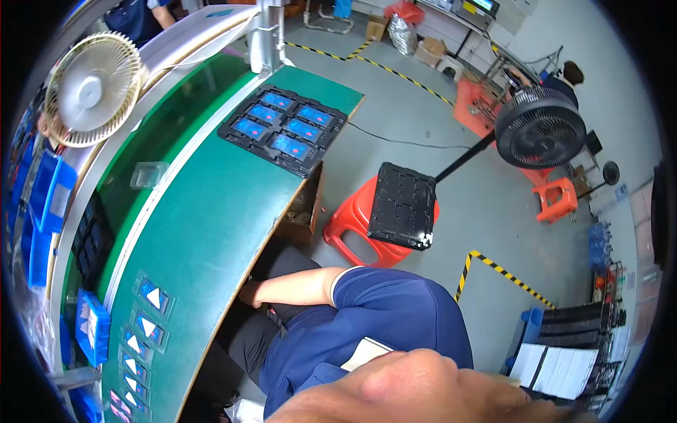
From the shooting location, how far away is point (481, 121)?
1716 mm

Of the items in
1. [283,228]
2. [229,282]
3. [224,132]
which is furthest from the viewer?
[283,228]

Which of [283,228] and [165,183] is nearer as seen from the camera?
[165,183]

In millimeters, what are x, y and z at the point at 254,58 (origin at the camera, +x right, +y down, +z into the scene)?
(-243, -468, 490)

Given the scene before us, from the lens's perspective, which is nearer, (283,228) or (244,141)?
(244,141)

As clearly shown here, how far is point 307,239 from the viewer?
1045 millimetres

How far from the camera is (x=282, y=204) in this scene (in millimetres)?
443

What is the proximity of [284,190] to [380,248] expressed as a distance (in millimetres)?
462

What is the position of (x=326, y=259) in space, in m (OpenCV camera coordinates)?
(-0.050, 0.231, 1.117)

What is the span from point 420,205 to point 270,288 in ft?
1.816

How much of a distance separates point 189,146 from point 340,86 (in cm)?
45.7

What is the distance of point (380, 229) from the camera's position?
0.678 m

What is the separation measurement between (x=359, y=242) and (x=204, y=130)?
896 mm

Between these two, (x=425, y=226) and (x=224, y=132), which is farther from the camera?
(x=425, y=226)

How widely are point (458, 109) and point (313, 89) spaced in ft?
6.067

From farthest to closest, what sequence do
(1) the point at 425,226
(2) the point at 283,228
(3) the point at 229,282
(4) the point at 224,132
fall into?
1. (2) the point at 283,228
2. (1) the point at 425,226
3. (4) the point at 224,132
4. (3) the point at 229,282

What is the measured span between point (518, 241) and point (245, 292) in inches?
78.00

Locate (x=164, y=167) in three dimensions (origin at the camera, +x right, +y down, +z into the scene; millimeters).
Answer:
(-441, -122, 420)

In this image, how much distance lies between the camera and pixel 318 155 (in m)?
0.482

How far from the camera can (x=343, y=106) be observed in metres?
0.534

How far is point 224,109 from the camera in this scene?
0.483 metres

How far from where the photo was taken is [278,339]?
408 millimetres

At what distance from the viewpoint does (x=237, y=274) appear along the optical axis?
0.391 m
